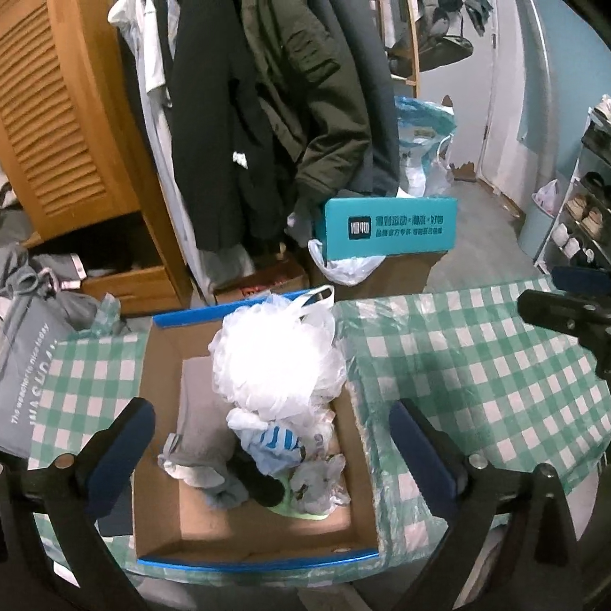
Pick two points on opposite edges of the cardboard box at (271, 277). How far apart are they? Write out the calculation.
True size ≈ 28.4 cm
Edges: (214, 290), (305, 271)
Size in pixels = √((305 − 214)² + (290 − 271)²) = 93 px
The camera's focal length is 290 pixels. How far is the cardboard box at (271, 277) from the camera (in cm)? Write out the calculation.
Depth = focal length × true size ÷ size in pixels = 290 × 28.4 ÷ 93 = 88.6 cm
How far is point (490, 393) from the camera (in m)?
0.34
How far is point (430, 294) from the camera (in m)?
0.44
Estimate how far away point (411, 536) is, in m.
0.23
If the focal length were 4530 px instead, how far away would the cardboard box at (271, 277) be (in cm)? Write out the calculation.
Depth = focal length × true size ÷ size in pixels = 4530 × 28.4 ÷ 93 = 1383.4 cm
